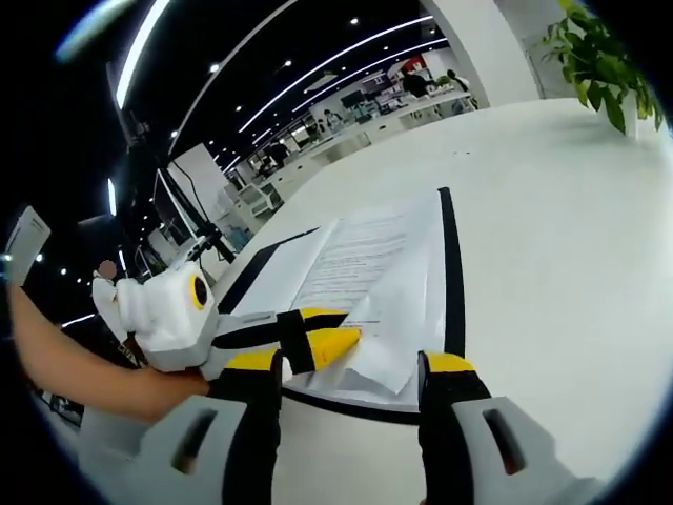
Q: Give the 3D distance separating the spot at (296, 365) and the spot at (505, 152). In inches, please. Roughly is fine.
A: Approximately 18 in
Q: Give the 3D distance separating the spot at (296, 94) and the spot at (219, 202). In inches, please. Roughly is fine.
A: Approximately 148 in
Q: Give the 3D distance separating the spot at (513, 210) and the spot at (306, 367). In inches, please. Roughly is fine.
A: Approximately 11 in
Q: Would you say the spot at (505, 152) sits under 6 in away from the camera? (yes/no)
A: No
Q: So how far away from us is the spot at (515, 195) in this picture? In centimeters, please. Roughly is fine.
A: Approximately 21 cm
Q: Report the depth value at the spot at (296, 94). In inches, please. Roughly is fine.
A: Approximately 188 in
